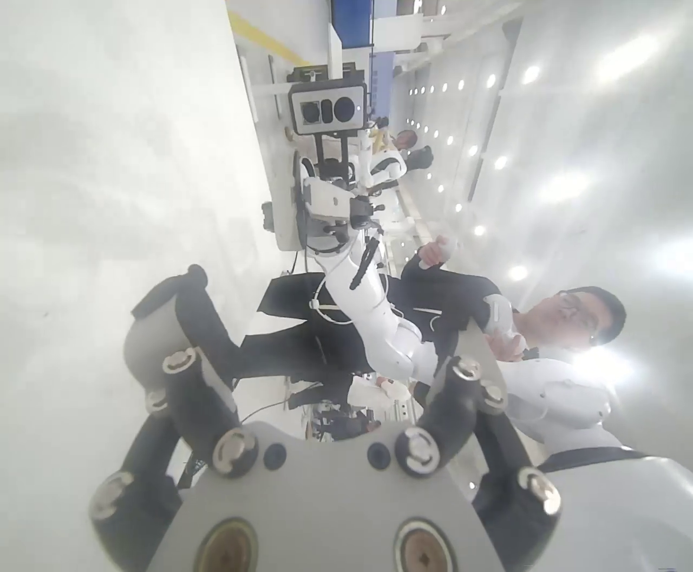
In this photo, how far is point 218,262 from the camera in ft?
1.146

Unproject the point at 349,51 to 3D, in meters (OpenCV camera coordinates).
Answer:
(0.303, -4.339, 4.490)

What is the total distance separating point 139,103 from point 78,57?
4.9cm

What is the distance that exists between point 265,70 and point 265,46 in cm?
20.0

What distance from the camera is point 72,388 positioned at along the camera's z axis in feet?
0.566

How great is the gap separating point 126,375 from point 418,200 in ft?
20.952

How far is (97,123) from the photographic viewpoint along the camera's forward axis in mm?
191

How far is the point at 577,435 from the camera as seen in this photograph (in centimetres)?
36.5

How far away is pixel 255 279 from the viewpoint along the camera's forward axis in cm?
46.4

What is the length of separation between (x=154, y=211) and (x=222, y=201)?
13.0cm

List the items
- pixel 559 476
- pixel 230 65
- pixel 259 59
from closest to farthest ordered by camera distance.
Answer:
pixel 559 476 → pixel 230 65 → pixel 259 59

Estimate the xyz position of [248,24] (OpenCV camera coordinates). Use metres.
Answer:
(-0.632, -1.930, 1.793)

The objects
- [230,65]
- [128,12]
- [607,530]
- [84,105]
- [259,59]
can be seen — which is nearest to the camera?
[84,105]

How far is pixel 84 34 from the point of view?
181mm

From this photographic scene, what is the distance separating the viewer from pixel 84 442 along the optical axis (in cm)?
17.9

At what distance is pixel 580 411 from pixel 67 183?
0.660 meters

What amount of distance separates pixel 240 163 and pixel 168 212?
20.0 cm

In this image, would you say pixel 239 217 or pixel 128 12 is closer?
pixel 128 12

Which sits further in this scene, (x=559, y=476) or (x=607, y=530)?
(x=559, y=476)

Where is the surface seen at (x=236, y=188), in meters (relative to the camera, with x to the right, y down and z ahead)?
(-0.161, -0.160, 0.402)

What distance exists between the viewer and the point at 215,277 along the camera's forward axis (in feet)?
1.113

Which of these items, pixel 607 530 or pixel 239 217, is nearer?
pixel 607 530

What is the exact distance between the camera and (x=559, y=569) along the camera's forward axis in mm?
231
